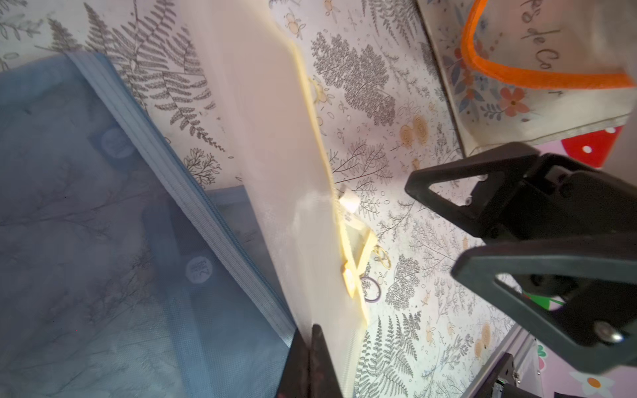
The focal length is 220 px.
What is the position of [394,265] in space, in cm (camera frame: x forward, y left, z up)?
(25.4, -9.5, -6.3)

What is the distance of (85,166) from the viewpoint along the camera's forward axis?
4.57 inches

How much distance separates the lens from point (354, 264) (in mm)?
214

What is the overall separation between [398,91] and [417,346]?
0.296 metres

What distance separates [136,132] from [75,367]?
0.115m

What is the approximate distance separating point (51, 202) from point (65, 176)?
0.013 m

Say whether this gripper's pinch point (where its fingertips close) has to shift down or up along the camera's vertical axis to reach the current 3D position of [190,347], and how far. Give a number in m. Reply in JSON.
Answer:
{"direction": "down", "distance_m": 0.029}

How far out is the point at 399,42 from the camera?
299 mm

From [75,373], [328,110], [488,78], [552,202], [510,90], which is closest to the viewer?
[75,373]

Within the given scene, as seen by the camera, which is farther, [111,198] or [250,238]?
[250,238]

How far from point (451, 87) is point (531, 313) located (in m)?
0.343

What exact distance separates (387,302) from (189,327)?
0.191m

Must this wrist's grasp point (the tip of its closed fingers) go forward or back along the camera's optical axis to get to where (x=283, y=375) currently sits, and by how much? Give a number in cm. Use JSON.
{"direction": "back", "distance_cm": 2.9}

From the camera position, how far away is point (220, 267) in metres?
0.148

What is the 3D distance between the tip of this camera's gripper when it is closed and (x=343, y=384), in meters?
0.131

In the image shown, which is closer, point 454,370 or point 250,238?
point 250,238

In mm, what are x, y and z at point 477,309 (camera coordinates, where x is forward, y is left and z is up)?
(364, -274, -159)

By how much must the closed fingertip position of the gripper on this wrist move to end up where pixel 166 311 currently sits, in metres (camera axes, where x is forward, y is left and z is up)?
(0.034, 0.084, -0.007)

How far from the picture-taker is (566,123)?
10.55 inches

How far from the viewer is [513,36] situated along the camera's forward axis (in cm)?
24.5

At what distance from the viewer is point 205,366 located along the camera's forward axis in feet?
0.451

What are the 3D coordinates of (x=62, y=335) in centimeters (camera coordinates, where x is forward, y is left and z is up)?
(10.6, 11.9, -5.8)

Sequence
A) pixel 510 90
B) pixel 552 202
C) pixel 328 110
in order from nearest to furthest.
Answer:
pixel 552 202, pixel 328 110, pixel 510 90

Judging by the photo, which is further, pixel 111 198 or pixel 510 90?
pixel 510 90

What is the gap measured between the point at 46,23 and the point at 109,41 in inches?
0.94

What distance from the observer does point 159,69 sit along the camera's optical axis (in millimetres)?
139

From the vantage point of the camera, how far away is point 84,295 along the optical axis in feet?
0.366
